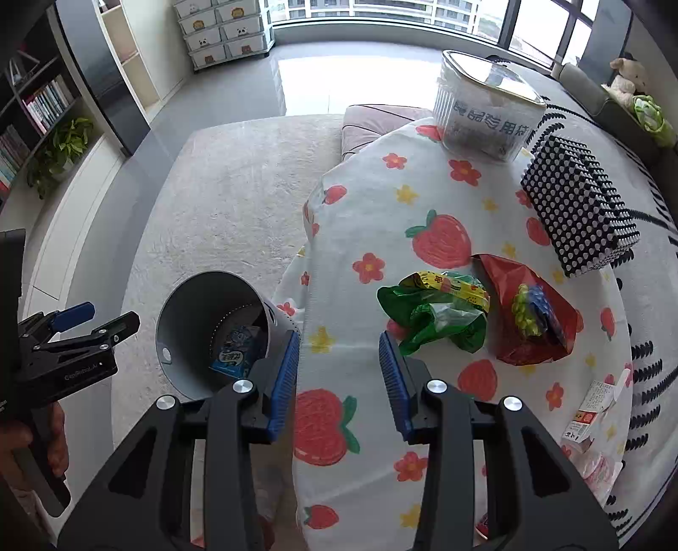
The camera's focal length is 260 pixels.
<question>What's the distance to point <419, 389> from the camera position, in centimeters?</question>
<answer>8.0 cm from the camera.</answer>
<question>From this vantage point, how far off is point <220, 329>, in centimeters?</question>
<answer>Estimated at 60.0 cm.</answer>
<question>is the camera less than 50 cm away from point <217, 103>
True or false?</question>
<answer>False.</answer>
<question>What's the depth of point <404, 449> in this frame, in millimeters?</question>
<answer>About 202 mm.</answer>
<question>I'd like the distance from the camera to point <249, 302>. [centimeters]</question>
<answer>About 60.4 cm.</answer>
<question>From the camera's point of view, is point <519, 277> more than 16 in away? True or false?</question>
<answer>False.</answer>
